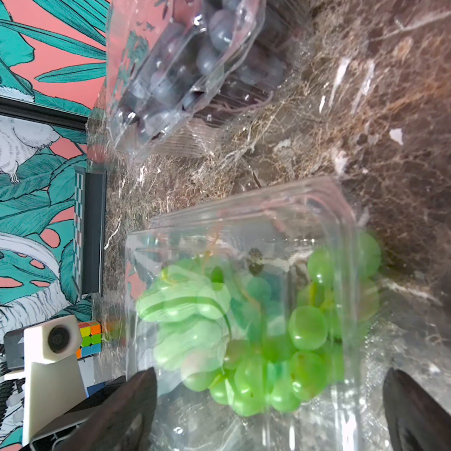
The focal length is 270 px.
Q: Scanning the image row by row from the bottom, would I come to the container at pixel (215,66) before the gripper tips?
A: no
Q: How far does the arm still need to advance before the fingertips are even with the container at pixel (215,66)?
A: 8.2 cm
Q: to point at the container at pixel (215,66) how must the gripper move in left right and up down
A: left by 2.5 cm, up by 9.5 cm
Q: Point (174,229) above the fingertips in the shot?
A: yes
